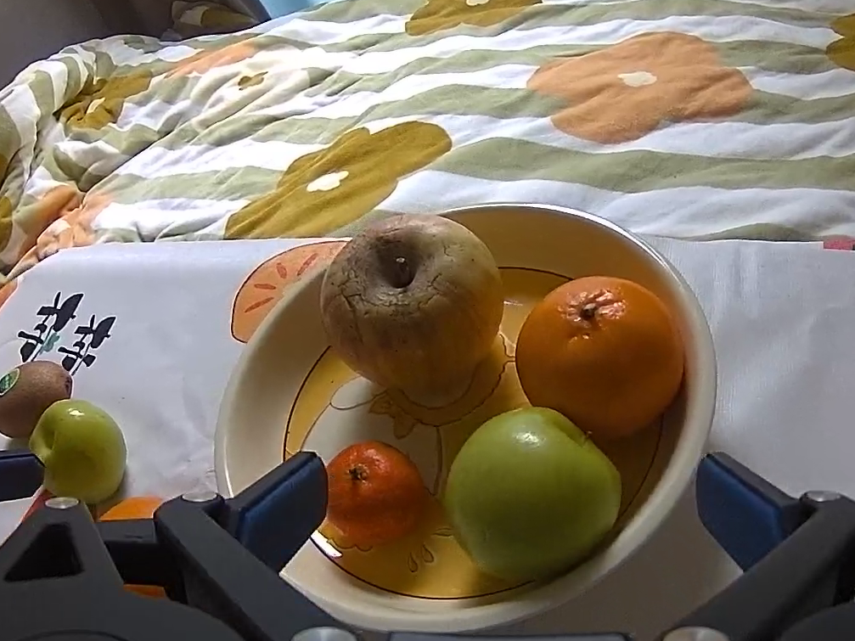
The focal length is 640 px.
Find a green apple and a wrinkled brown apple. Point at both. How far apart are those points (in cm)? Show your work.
Green apple: pixel (533, 495), depth ≈ 17.0 cm
Wrinkled brown apple: pixel (411, 300), depth ≈ 22.6 cm
Offset in the image plane ≈ 6.9 cm
Depth offset = 22.6 - 17.0 = 5.6 cm
Total distance = √(offset in the image plane² + depth offset²) = √(6.9² + 5.6²) = 8.9 cm
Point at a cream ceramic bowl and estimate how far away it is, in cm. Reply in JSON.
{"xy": [288, 396], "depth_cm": 27.3}
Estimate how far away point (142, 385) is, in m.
0.320
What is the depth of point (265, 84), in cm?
101.9
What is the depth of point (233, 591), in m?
0.065
